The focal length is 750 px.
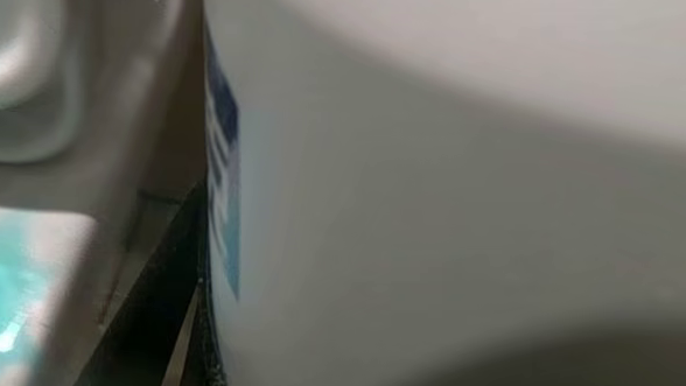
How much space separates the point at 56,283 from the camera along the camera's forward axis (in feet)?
0.595

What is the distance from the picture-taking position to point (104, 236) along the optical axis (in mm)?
202

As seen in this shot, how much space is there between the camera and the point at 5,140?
17.7 centimetres

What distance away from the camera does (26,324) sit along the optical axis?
0.173 meters

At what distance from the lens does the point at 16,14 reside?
0.486ft

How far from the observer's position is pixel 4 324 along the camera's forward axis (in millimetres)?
171

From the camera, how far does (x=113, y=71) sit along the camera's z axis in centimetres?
21.5
